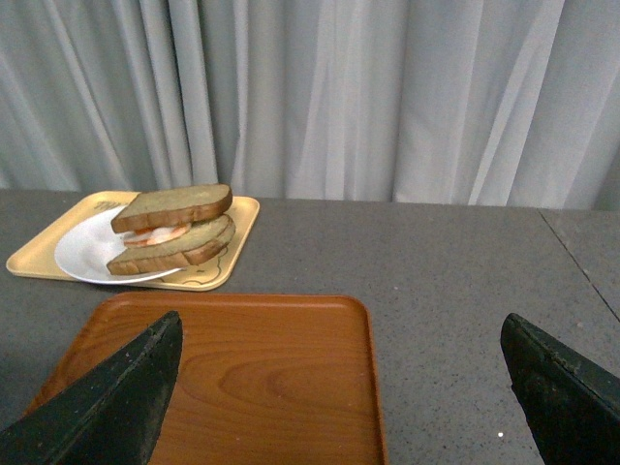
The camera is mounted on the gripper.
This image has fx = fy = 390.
TCP correction for the brown wooden tray at pixel (276, 387) (centimetres; use signs: + is right and up) = [-4, -23]
gripper advance to level with the brown wooden tray at pixel (276, 387) (centimetres) = 16
